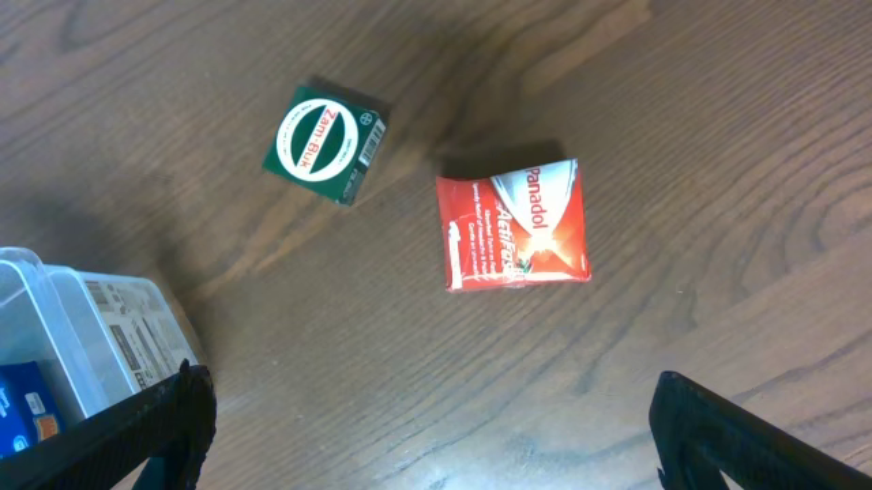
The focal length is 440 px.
Query: Is the small green box at <331, 131> more than 3.1 centimeters in width?
Result: Yes
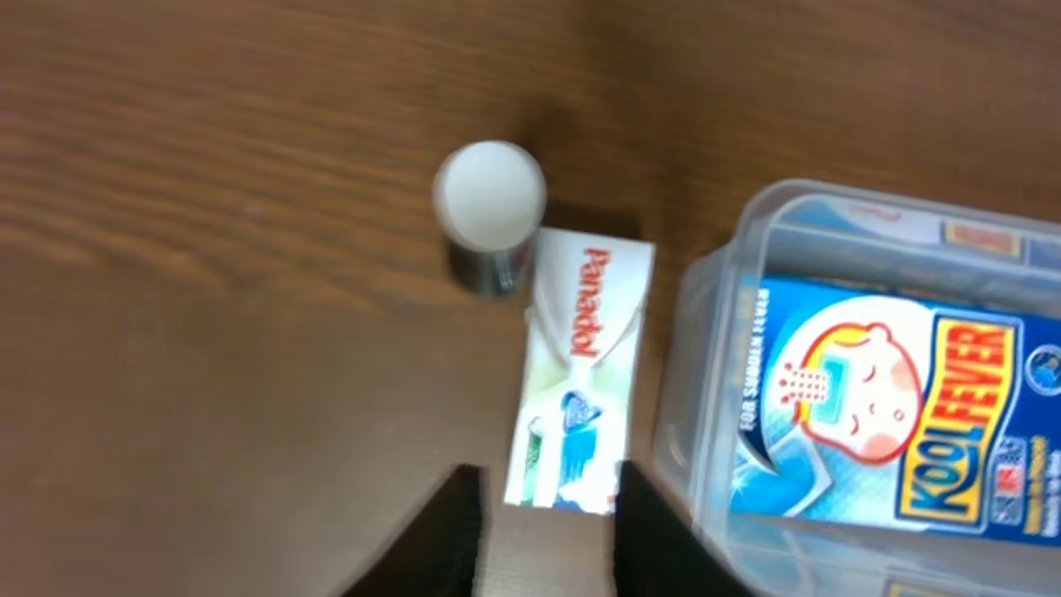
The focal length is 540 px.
Query: Is the white cap at <488, 179> more than 6 centimeters in width?
Result: No
